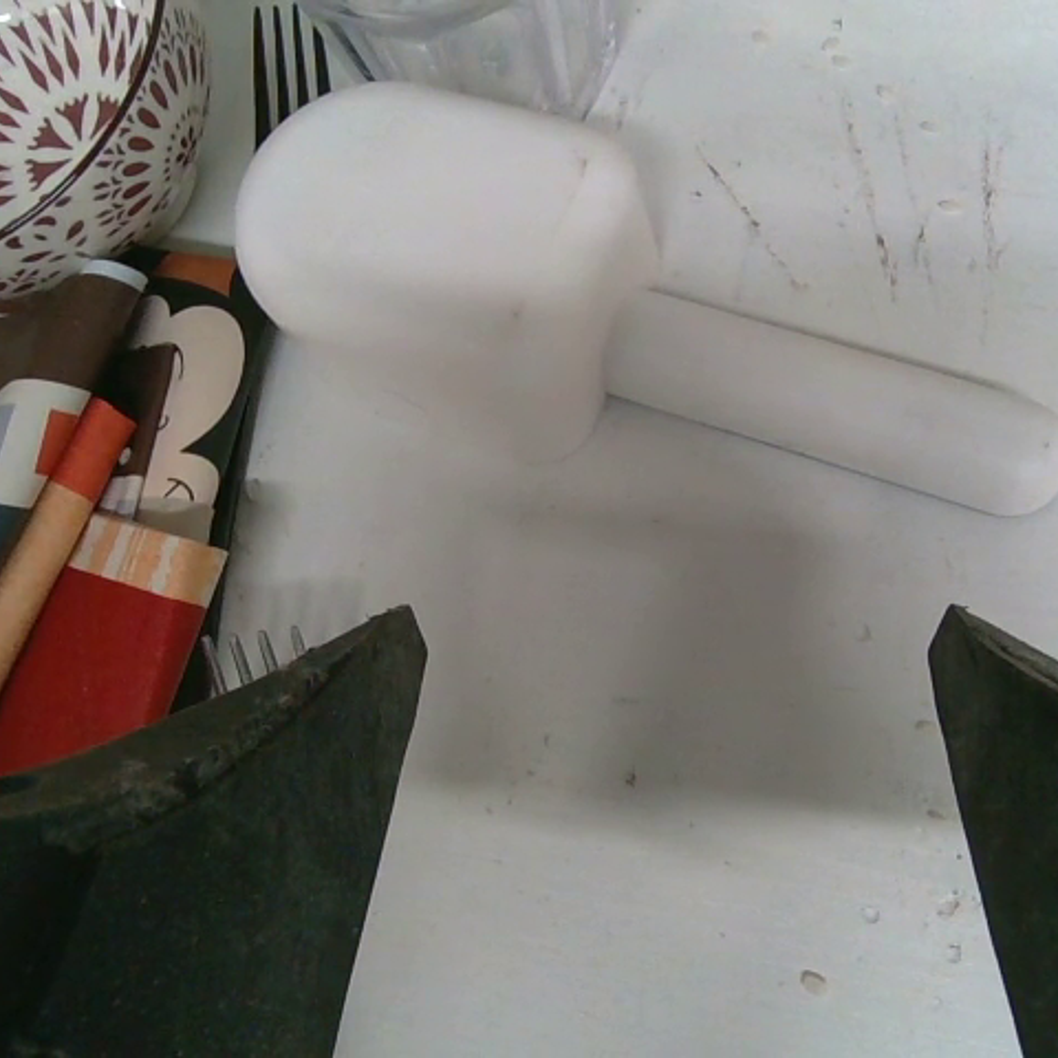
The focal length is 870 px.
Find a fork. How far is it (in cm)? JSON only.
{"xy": [274, 65], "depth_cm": 23.0}
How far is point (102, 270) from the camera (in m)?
0.191
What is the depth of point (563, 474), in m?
0.200
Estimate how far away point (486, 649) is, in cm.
19.2
